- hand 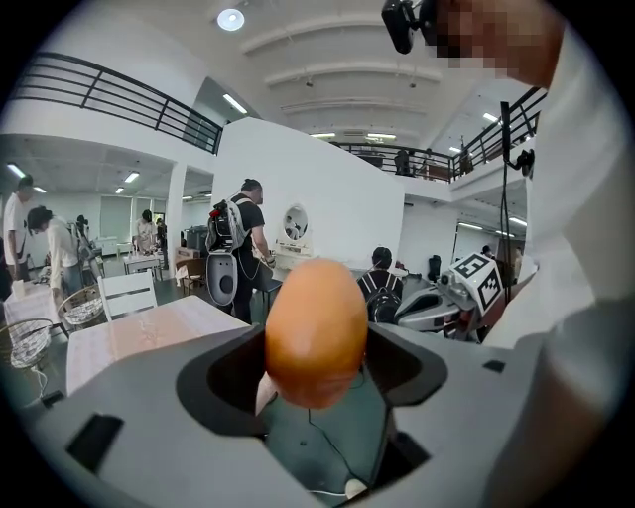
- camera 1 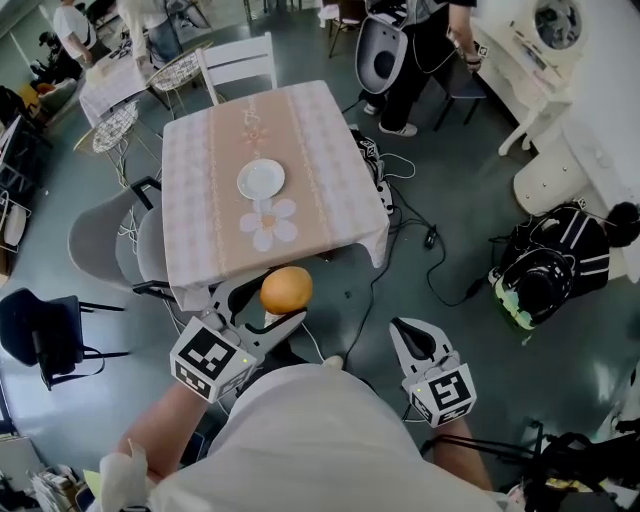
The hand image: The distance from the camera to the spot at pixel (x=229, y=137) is 276 cm.
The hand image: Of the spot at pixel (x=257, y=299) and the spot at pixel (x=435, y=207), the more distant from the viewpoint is the spot at pixel (x=435, y=207).
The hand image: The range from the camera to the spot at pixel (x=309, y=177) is 246 cm.
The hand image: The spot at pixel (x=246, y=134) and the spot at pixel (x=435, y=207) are 573 cm apart.
